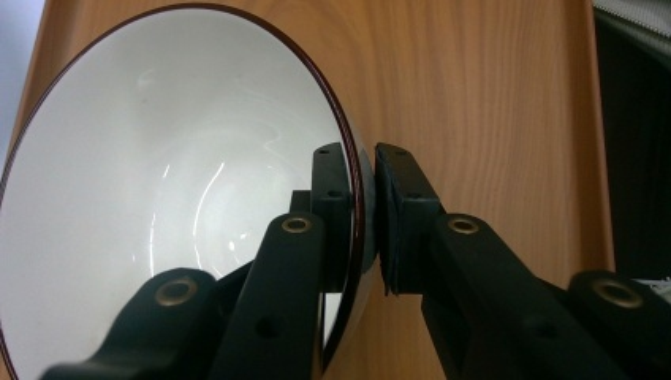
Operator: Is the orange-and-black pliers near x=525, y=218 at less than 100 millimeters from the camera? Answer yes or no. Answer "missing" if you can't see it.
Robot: missing
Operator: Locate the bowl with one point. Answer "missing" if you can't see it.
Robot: x=174, y=181
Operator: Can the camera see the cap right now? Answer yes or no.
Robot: no
